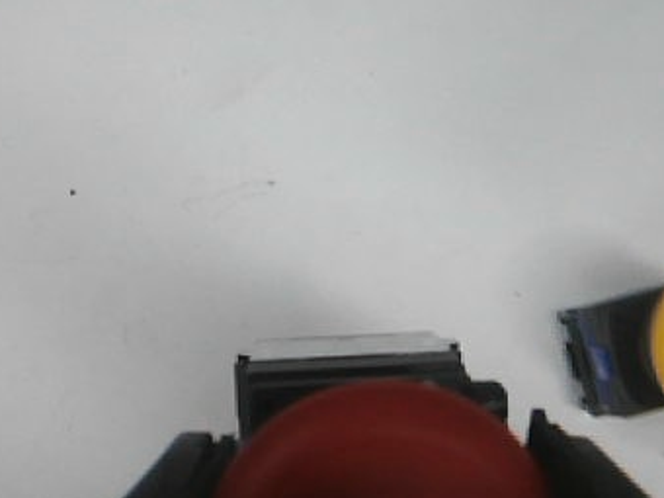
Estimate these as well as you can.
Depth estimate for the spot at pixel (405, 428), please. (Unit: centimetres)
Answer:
Along the camera's viewing axis, the spot at pixel (405, 428) is 10.2 centimetres out.
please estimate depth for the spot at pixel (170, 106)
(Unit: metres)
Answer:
The z-distance from the camera to the spot at pixel (170, 106) is 0.260 metres.
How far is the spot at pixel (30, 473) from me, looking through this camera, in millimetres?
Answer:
From where the picture was taken, the spot at pixel (30, 473) is about 250 millimetres away.
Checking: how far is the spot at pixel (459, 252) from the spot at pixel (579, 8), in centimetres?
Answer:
The 3D distance between the spot at pixel (459, 252) and the spot at pixel (579, 8) comes to 7.6 centimetres.
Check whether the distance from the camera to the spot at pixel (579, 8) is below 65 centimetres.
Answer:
Yes.
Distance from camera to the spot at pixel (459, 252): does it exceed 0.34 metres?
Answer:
No.
